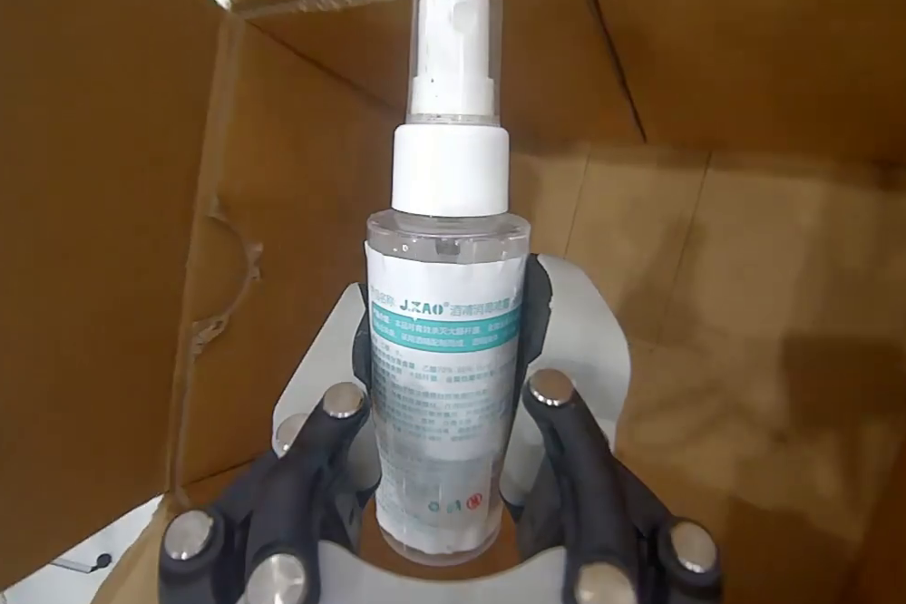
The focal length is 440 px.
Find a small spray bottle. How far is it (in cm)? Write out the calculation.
Pixel: (450, 252)
Endpoints: (368, 264), (523, 275)
Apparent size = √((523 − 368)² + (275 − 264)²) = 155 px
Actual size ≈ 3.5 cm
Depth = focal length × actual size / apparent size = 440 × 3.5 / 155 = 9.9 cm
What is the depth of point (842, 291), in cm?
19.5
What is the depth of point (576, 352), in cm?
8.7
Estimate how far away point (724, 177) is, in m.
0.222
